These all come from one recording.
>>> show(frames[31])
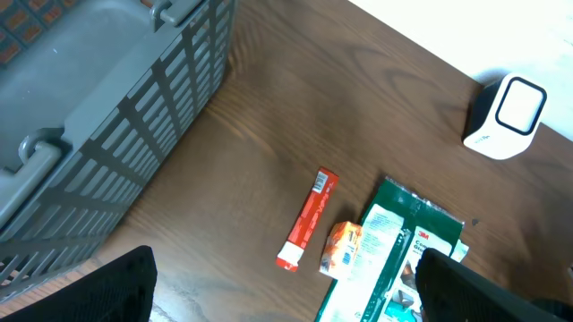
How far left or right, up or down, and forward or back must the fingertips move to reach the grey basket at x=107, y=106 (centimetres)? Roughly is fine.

12 cm to the left / 2 cm up / 12 cm forward.

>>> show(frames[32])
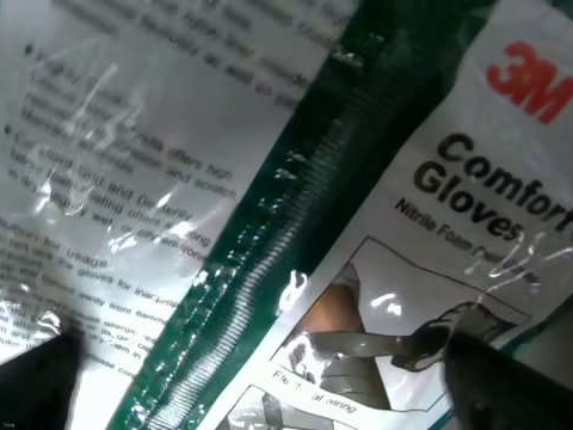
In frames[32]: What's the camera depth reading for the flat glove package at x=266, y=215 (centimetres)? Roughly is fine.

8 cm.

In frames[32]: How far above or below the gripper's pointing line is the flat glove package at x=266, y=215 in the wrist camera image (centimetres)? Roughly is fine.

4 cm up.

